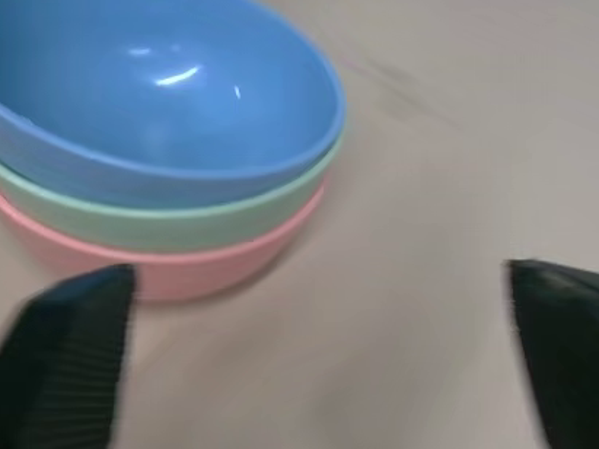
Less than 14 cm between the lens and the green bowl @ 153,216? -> No
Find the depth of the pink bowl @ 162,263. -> ~19.1 cm
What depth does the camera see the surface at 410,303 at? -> ~26.4 cm
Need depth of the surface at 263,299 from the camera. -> ~24.5 cm
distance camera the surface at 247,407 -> ~20.9 cm
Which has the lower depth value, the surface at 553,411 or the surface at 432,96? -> The surface at 553,411
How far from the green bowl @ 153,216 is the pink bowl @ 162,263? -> ~2.1 cm
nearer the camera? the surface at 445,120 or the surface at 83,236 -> The surface at 83,236
